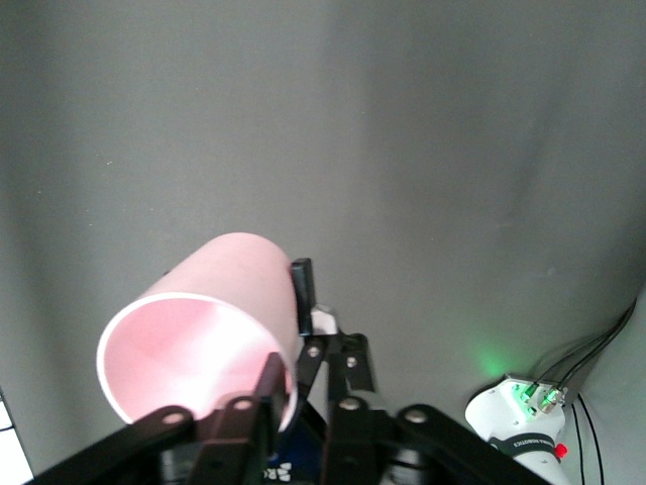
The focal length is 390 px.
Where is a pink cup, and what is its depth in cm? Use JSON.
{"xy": [189, 346], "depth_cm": 19.6}
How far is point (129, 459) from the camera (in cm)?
9.6
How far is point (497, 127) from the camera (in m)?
0.550
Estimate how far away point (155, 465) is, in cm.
10.3
